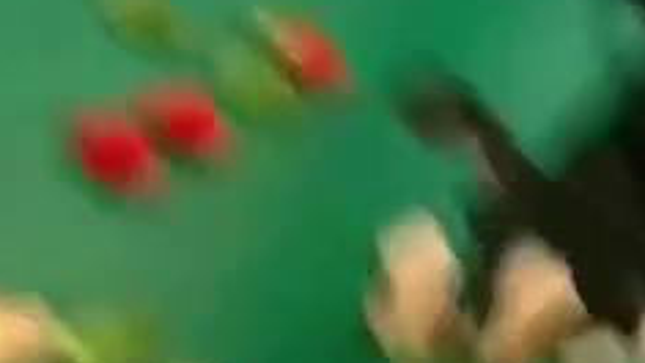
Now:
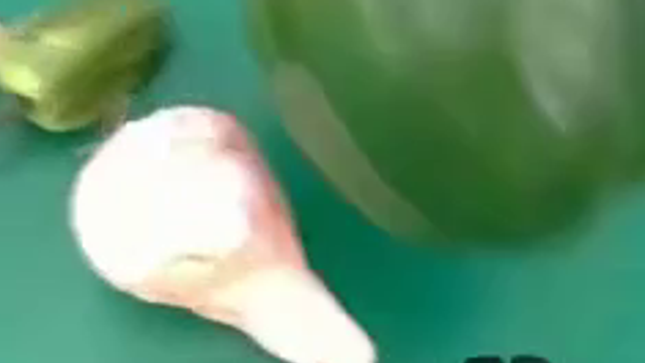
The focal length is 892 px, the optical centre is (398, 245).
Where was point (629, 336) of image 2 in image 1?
out of view
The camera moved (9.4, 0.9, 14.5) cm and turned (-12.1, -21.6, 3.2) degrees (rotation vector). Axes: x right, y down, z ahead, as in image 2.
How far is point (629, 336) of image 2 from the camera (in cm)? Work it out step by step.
Same point in image 1: out of view, so can't triangulate
Depth ~ 21.9 cm
